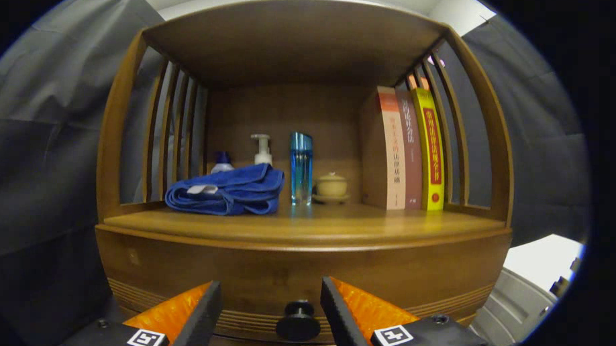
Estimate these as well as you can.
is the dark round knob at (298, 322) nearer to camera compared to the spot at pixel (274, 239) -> Yes
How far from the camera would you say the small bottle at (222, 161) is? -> Depth: 0.523 meters.
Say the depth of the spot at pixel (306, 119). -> It's roughly 0.583 meters from the lens.
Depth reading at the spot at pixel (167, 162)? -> I'd say 0.380 meters.
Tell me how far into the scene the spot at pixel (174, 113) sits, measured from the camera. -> It's about 0.414 meters away.
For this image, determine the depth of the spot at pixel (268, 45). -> Around 0.390 meters.
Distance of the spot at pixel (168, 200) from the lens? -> 0.317 meters, roughly.
